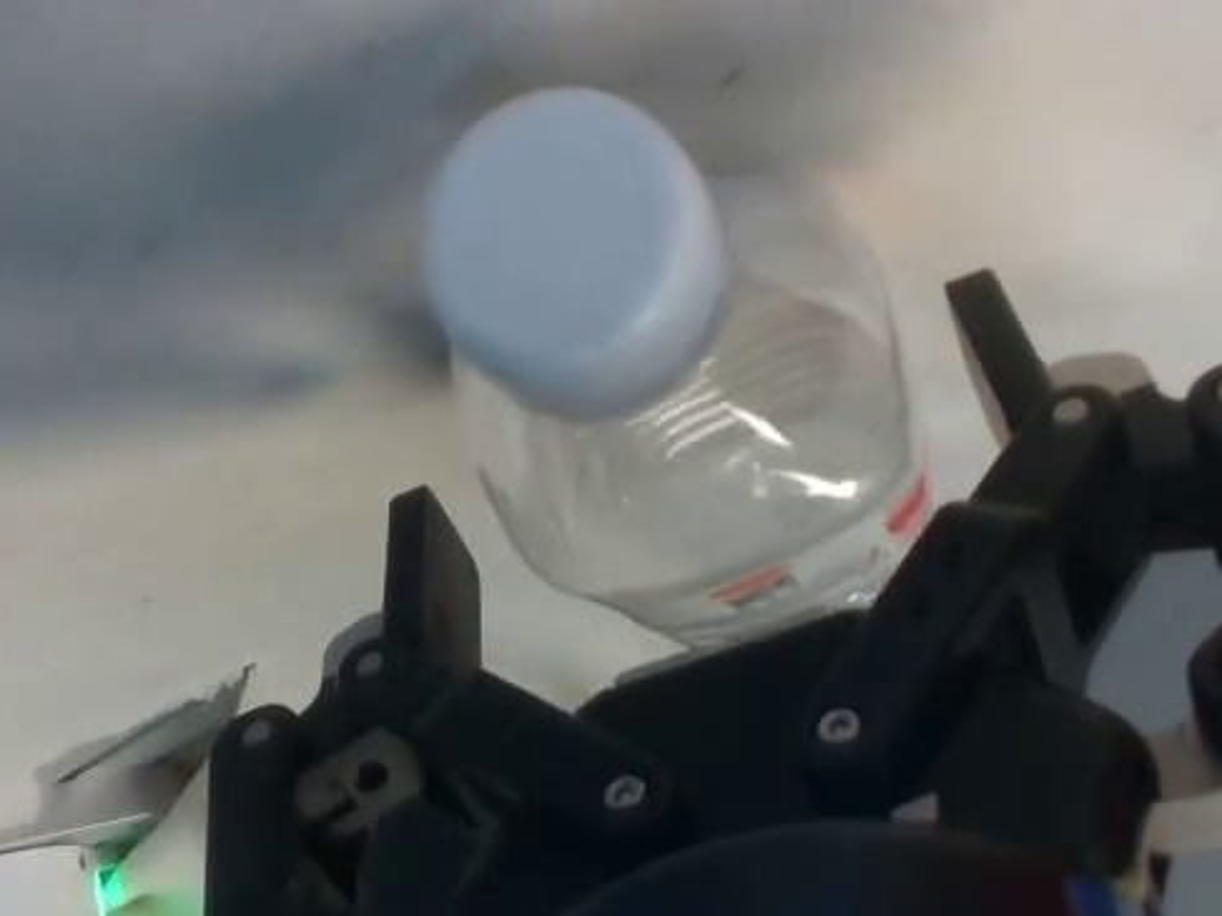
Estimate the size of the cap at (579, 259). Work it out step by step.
Physical span ≈ 3.5 cm
Endpoints: (461, 141), (688, 368)
Span in the image = sqrt((688 - 461)^2 + (368 - 141)^2) = 321 px
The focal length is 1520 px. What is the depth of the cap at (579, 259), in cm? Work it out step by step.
Depth = focal length * physical span / span in the image = 1520 * 3.5 / 321 = 16.6 cm
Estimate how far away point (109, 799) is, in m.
0.62
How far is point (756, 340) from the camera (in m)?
0.19
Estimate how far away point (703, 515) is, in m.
0.21
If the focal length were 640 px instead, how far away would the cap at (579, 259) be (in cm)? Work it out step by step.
Depth = focal length * physical span / span in the image = 640 * 3.5 / 321 = 7.0 cm
